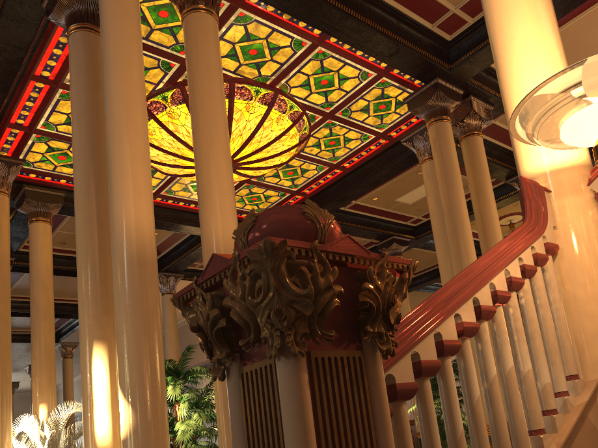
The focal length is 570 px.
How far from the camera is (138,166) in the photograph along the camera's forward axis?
4985mm

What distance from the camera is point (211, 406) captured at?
554 cm

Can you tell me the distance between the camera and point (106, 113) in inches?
205

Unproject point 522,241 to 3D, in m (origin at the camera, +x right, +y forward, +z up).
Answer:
(0.96, 2.38, -0.07)

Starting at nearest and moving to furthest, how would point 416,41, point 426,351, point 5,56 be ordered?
1. point 426,351
2. point 5,56
3. point 416,41

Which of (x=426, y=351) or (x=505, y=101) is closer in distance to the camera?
(x=426, y=351)

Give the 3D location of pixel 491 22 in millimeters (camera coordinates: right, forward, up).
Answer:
(1024, 3184, 1070)

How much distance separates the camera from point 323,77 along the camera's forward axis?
8752mm

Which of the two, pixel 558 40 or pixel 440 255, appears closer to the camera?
pixel 558 40

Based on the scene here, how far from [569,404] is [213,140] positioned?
4.23 meters

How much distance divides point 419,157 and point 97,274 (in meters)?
6.13

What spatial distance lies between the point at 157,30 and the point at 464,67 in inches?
164

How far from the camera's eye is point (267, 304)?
4.10 ft

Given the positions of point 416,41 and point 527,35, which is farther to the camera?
point 416,41

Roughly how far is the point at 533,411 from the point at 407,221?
12.7 metres

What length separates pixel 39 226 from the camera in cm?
1008

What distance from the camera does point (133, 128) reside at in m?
5.10

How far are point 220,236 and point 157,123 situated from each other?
4166mm

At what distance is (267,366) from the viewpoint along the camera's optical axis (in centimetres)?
132

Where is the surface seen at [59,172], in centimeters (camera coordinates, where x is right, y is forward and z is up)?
(-410, 1041, 83)

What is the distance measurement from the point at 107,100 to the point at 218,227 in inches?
55.2

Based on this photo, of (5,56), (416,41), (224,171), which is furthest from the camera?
(416,41)

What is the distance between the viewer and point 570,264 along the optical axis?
2.54 meters
